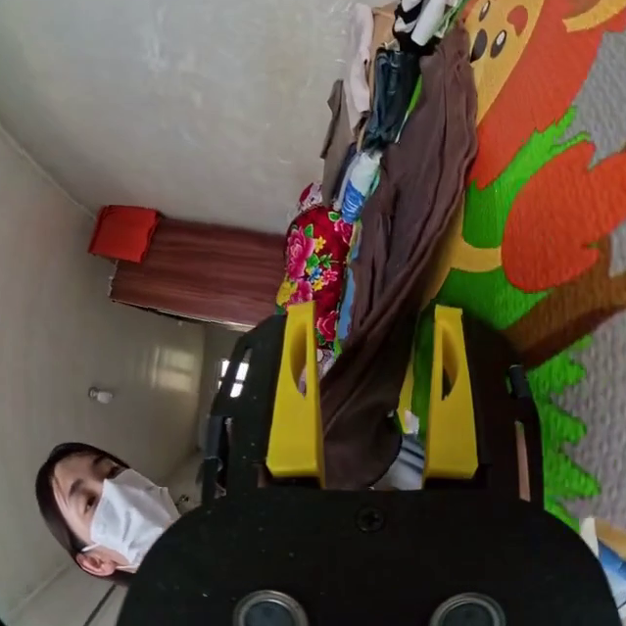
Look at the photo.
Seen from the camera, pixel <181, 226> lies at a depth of 264.7 cm.
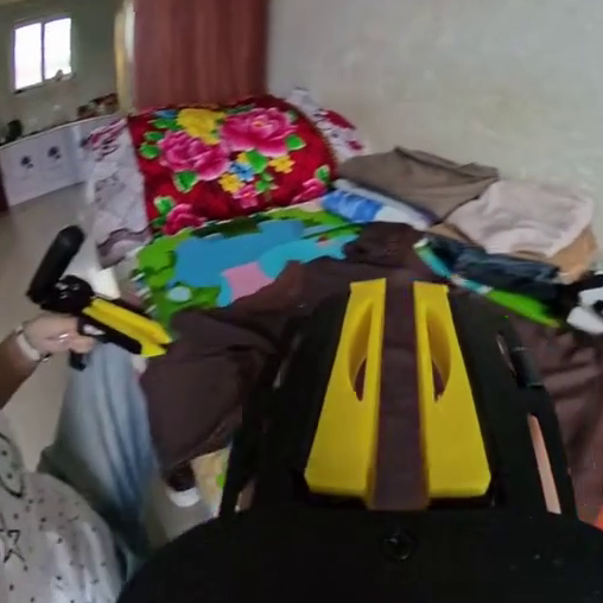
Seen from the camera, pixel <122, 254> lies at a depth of 112.2 cm.
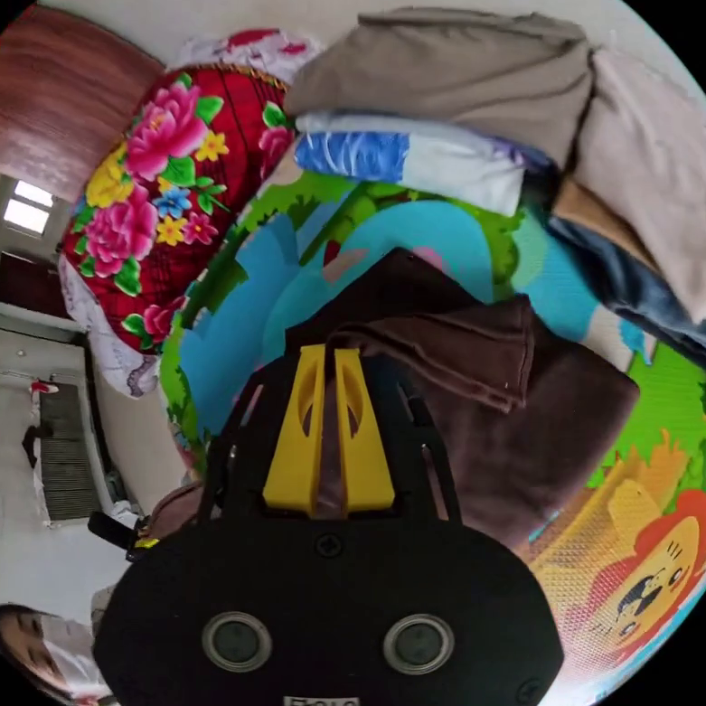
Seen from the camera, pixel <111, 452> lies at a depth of 229.0 cm.
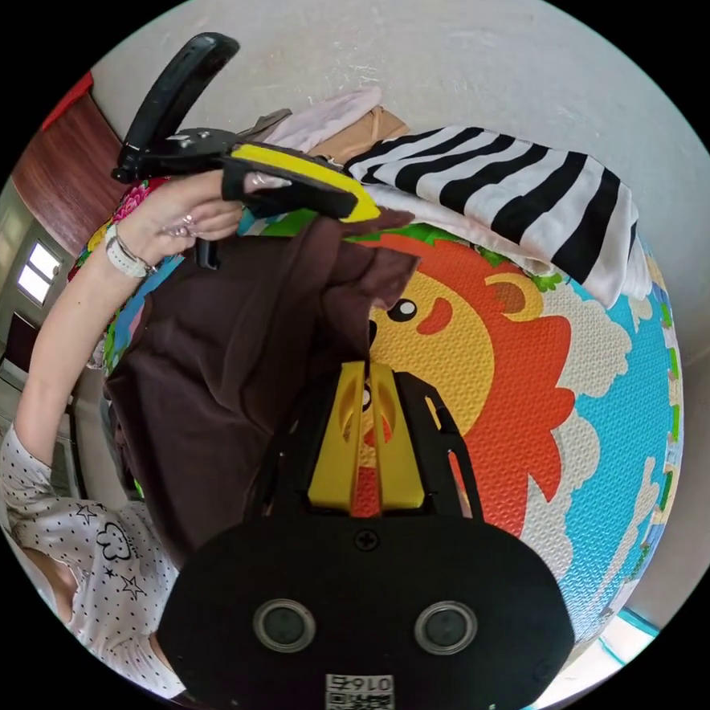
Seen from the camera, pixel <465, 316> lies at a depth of 29.0 cm.
